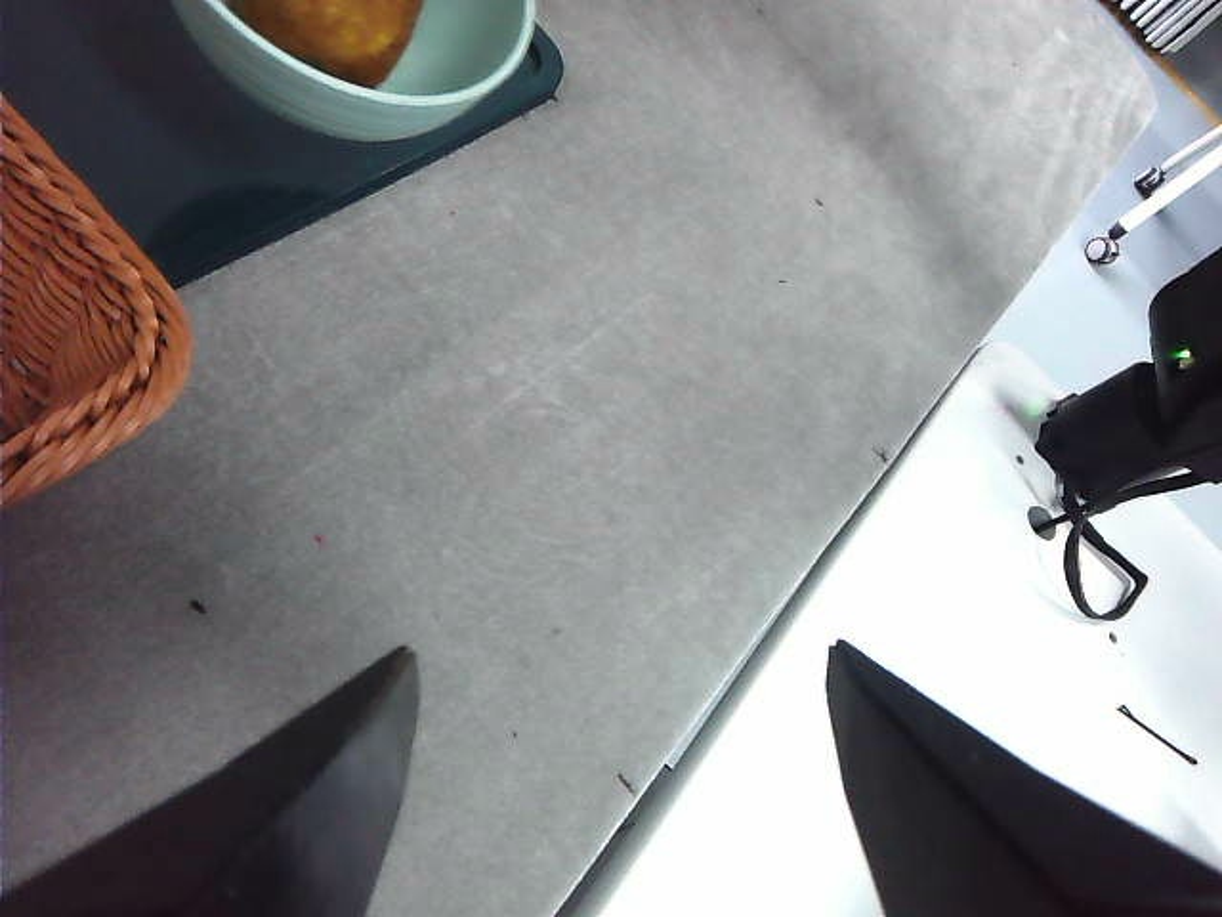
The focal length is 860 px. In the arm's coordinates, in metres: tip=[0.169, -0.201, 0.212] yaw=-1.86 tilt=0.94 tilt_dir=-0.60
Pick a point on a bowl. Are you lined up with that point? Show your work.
Bowl: pixel (382, 117)
Going straight down, the gripper lands at: (396, 832)
Gap right in the image ~ -0.047 m
Gap up in the image ~ 0.207 m
Image right, in the arm's axes = (cos(yaw), sin(yaw)) = (cos(-1.86), sin(-1.86)) = (-0.285, -0.958)
Image up, in the arm's axes = (-sin(yaw), cos(yaw)) = (0.958, -0.285)
Move = gap right * image right + gap up * image up = -0.047 * (-0.285, -0.958) + 0.207 * (0.958, -0.285) = (0.212, -0.014) m
Target = tip + move = (0.169, -0.201) + (0.212, -0.014) = (0.381, -0.215) m
Distance to move = sqrt(0.212**2 + (-0.014)**2) = 0.212 m
Lined up (within 0.02 m)? 0.212 >= 0.02, so no
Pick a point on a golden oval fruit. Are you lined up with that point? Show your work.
Golden oval fruit: pixel (335, 29)
Going straight down, the gripper lands at: (396, 832)
Gap right in the image ~ -0.069 m
Gap up in the image ~ 0.246 m
Image right, in the arm's axes = (cos(yaw), sin(yaw)) = (cos(-1.86), sin(-1.86)) = (-0.285, -0.958)
Image up, in the arm's axes = (-sin(yaw), cos(yaw)) = (0.958, -0.285)
Move = gap right * image right + gap up * image up = -0.069 * (-0.285, -0.958) + 0.246 * (0.958, -0.285) = (0.255, -0.004) m
Target = tip + move = (0.169, -0.201) + (0.255, -0.004) = (0.424, -0.205) m
Distance to move = sqrt(0.255**2 + (-0.004)**2) = 0.255 m
Lined up (within 0.02 m)? 0.255 >= 0.02, so no
